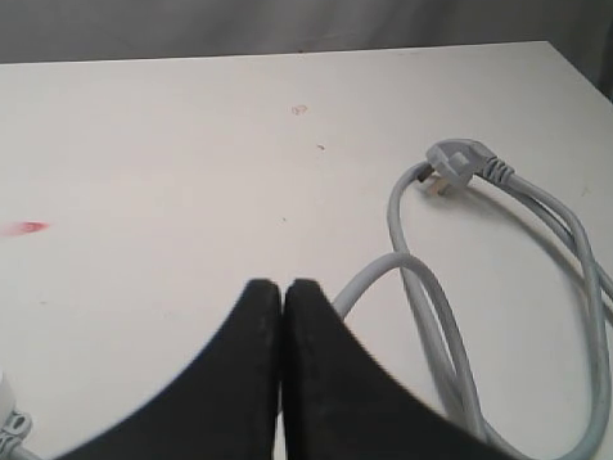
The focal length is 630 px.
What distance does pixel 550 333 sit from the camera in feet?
1.201

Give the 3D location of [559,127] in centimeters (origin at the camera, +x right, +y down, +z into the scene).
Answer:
(21.4, -8.7, 54.7)

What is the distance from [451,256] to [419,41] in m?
0.636

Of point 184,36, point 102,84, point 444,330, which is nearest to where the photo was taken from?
point 444,330

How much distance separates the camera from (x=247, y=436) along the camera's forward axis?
6.7 centimetres

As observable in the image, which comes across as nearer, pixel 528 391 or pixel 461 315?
pixel 528 391

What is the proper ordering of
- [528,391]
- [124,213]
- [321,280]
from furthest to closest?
[124,213]
[321,280]
[528,391]

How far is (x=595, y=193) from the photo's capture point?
1.549 feet

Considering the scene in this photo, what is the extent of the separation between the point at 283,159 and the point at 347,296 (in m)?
0.166

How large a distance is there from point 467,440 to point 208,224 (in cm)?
38.0

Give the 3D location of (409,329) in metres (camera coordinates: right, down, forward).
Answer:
(0.058, 0.056, 0.367)

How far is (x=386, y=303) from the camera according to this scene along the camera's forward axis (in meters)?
0.383

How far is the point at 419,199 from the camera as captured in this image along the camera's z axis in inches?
18.26

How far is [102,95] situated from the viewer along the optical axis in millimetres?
598

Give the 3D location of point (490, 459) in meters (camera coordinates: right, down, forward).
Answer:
(0.017, 0.022, 0.063)

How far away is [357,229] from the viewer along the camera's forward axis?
43.7 centimetres

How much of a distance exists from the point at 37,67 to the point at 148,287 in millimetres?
383

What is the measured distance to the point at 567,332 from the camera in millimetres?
367

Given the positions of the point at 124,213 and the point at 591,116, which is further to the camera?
the point at 591,116

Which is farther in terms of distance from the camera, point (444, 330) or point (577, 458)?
point (444, 330)

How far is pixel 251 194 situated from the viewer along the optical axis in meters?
0.468

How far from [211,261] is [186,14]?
61.0 cm

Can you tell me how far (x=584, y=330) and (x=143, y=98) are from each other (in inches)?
16.67
